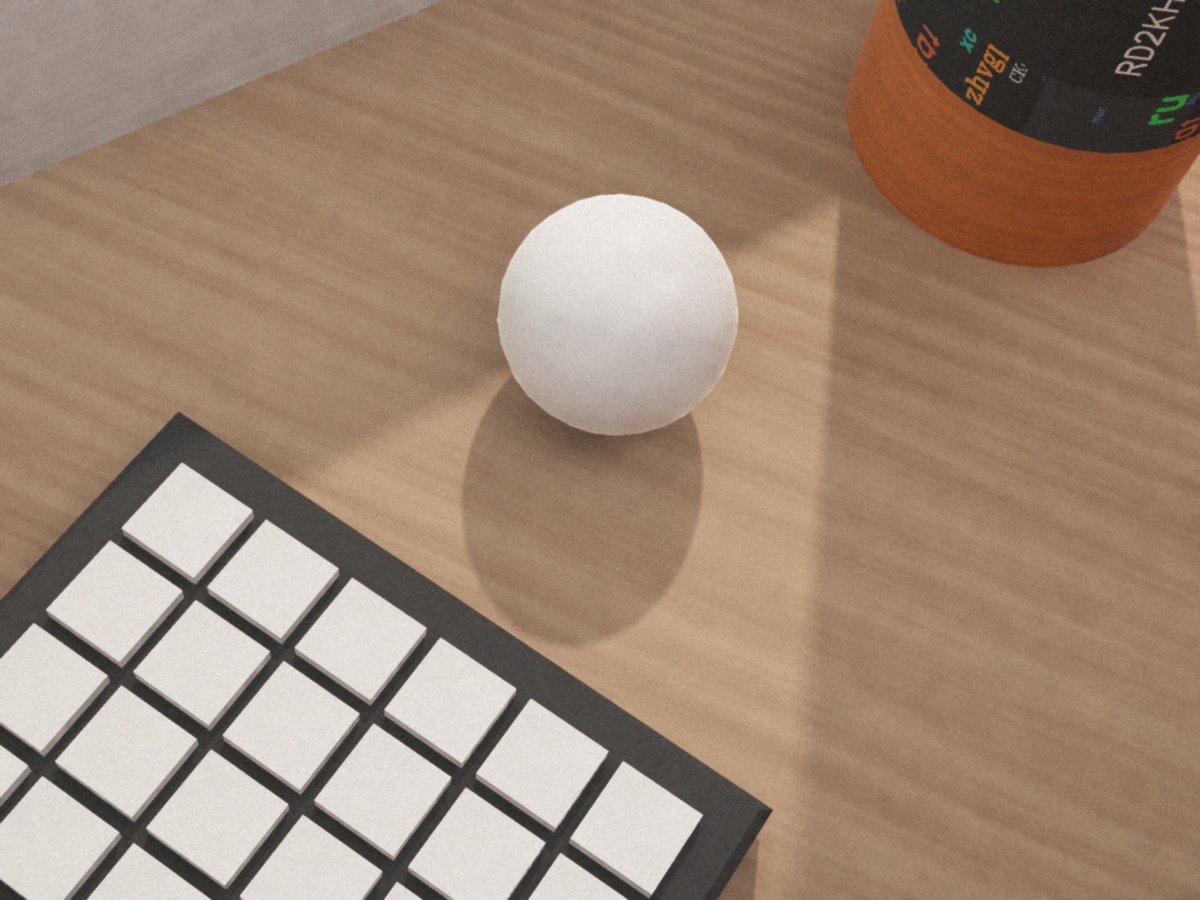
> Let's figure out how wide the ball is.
0.044 metres
